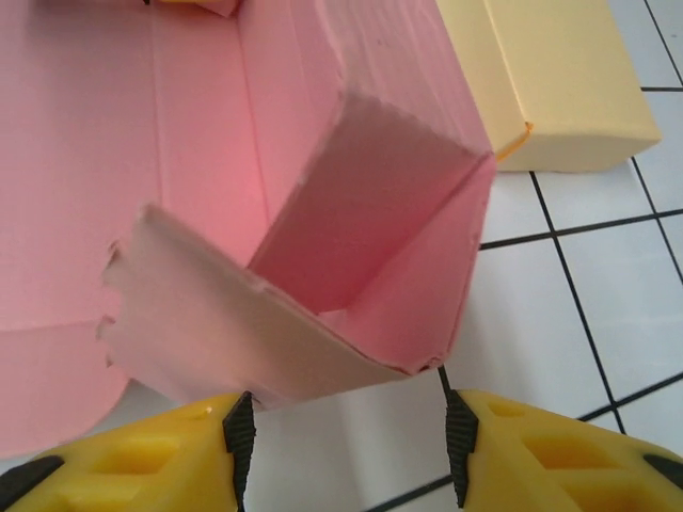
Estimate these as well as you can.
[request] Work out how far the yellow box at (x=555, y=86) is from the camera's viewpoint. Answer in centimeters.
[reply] about 21.6 centimeters
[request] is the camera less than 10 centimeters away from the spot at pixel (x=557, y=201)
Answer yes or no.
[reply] no
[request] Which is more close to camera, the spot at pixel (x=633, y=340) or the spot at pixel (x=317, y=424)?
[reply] the spot at pixel (x=317, y=424)
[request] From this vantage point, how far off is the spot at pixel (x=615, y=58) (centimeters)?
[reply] about 24.3 centimeters
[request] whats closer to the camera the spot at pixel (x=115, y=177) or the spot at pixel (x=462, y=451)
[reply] the spot at pixel (x=462, y=451)
